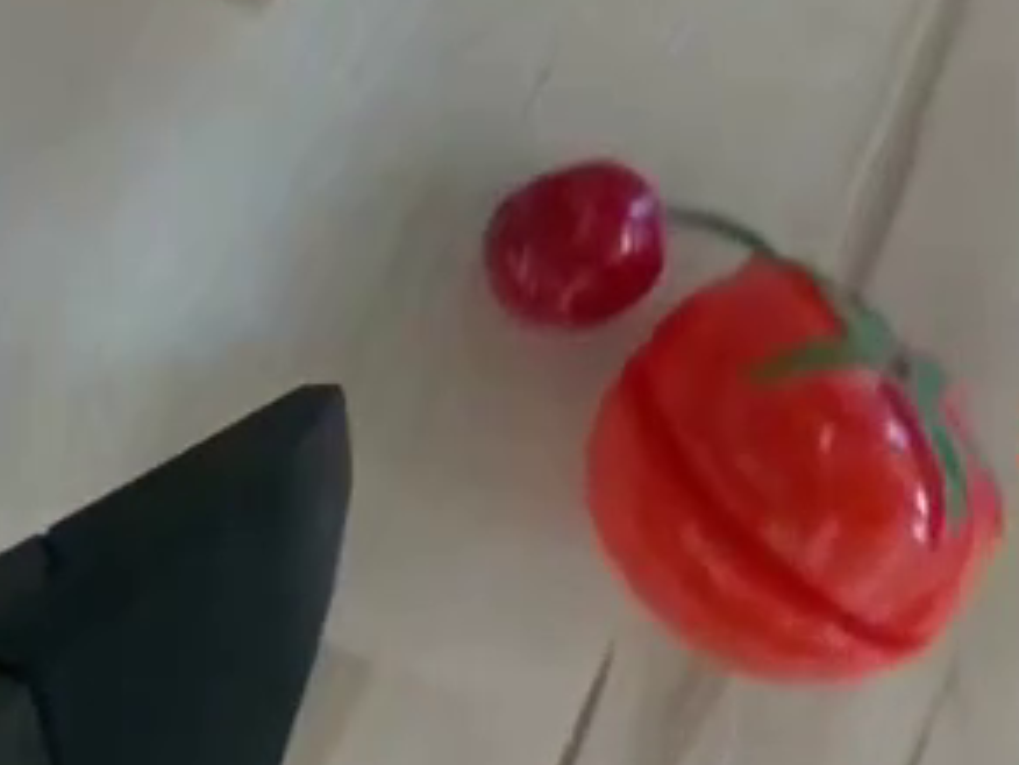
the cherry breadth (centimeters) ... 2.6
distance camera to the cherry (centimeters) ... 16.4
